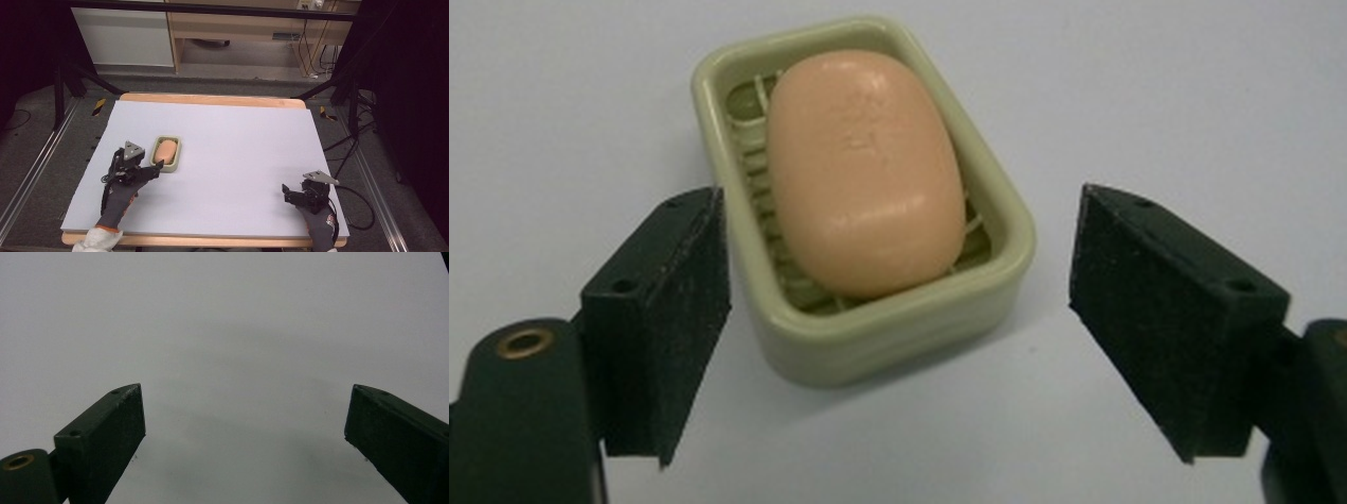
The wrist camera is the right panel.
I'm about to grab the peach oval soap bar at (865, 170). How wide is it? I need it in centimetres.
5.6
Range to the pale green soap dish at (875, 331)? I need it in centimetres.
14.8
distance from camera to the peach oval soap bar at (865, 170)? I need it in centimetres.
16.0
